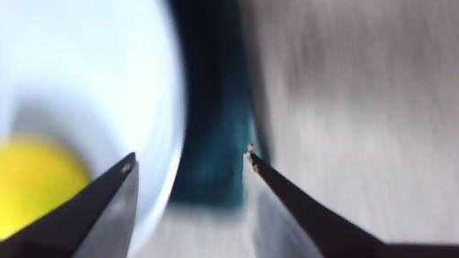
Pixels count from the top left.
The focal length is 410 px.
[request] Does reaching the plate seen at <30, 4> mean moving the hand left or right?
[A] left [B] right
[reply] A
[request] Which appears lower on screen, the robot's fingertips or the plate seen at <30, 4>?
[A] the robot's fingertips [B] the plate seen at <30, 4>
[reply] A
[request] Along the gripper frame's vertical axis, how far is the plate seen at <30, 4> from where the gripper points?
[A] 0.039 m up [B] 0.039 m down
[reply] A
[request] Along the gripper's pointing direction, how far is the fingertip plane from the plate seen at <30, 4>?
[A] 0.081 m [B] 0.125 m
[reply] A
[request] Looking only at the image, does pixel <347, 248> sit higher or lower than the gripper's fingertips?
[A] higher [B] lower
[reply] B
